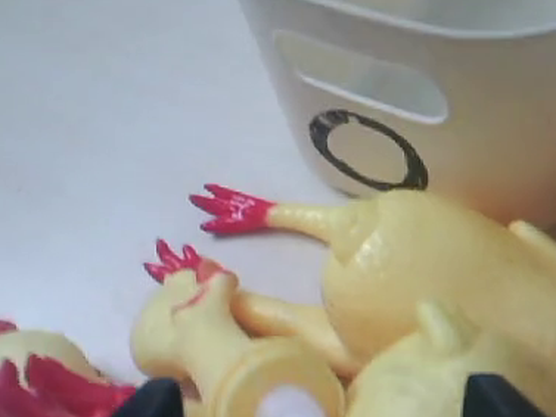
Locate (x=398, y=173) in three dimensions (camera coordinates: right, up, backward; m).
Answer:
(0.054, 0.016, -0.324)

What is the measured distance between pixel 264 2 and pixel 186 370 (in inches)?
5.63

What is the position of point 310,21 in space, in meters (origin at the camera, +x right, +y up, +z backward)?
(0.012, 0.069, -0.271)

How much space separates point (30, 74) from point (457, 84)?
348 millimetres

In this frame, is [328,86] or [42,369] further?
[328,86]

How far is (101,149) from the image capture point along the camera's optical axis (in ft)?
1.466

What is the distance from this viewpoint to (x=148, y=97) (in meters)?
0.466

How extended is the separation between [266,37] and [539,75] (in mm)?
115

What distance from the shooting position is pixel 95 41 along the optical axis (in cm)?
51.4

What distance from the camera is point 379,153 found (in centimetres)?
32.0

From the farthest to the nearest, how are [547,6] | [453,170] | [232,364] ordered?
1. [547,6]
2. [453,170]
3. [232,364]

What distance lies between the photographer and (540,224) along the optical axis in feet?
1.079

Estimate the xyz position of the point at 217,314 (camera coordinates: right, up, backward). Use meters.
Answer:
(-0.023, -0.041, -0.278)

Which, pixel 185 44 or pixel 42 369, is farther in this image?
pixel 185 44

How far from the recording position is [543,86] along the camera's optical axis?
24.4 centimetres

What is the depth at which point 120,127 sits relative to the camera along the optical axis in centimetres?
45.5

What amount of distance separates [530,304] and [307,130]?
0.451 feet

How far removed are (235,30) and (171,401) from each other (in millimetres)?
407

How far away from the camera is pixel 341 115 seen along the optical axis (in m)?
0.313

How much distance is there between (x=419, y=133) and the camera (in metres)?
0.287

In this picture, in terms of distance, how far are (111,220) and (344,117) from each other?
16.2cm

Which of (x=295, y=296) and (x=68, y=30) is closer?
(x=295, y=296)

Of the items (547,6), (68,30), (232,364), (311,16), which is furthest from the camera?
(68,30)
